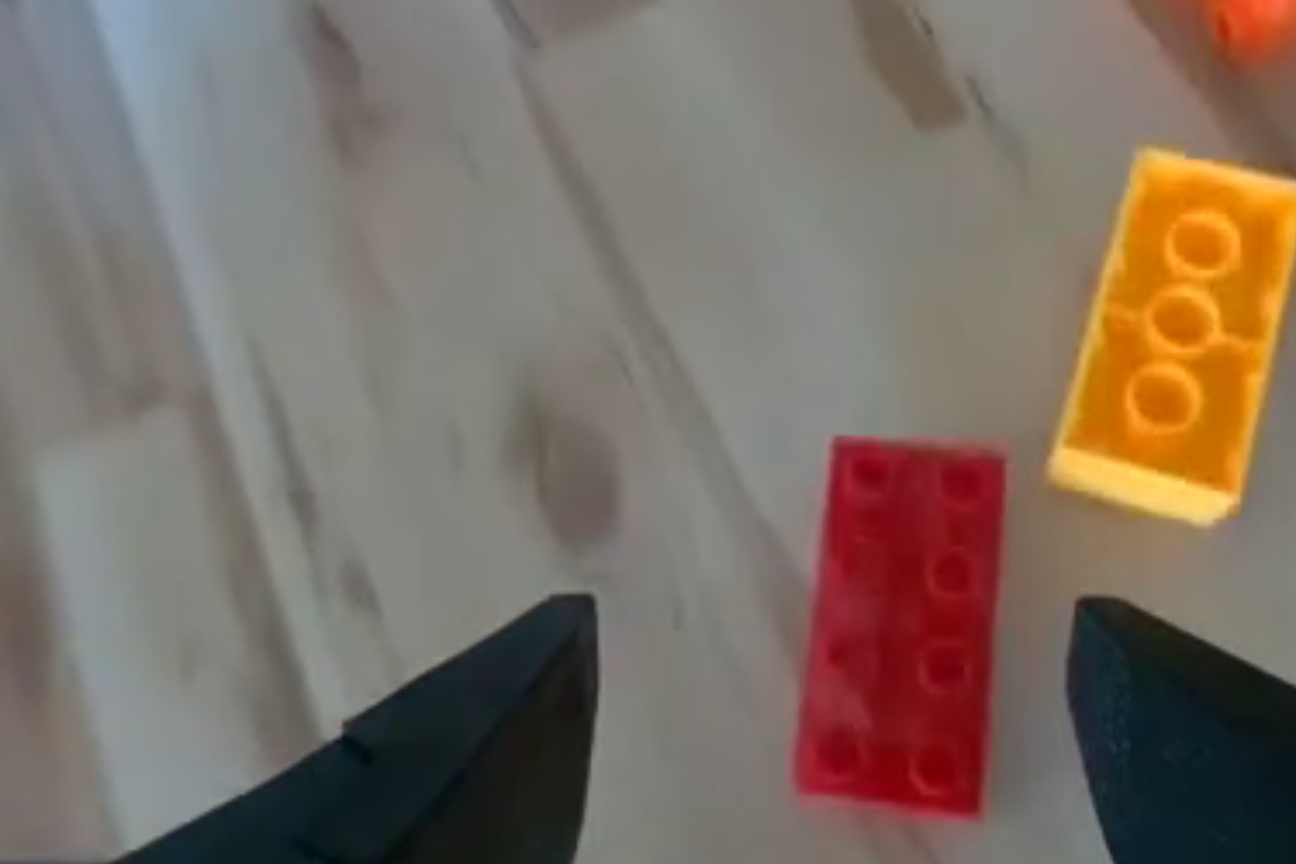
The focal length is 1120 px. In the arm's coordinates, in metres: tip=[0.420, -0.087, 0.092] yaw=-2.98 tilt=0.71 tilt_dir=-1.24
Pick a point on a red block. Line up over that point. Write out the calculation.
Red block: pixel (900, 620)
Spot straight below the gripper: (884, 742)
Error right in the image ≈ 0.003 m
Error up in the image ≈ 0.021 m
Image right, in the arm's axes = (cos(yaw), sin(yaw)) = (cos(-2.98), sin(-2.98)) = (-0.987, -0.161)
Image up, in the arm's axes = (-sin(yaw), cos(yaw)) = (0.161, -0.987)
Move = error right × image right + error up × image up = 0.003 × (-0.987, -0.161) + 0.021 × (0.161, -0.987) = (0.000, -0.021) m
New position = tip + move = (0.420, -0.087) + (0.000, -0.021) = (0.420, -0.108) m
Length of the move = √(0.000² + (-0.021)²) = 0.021 m
Already lined up (within 0.02 m)? 0.021 ≥ 0.02, so no
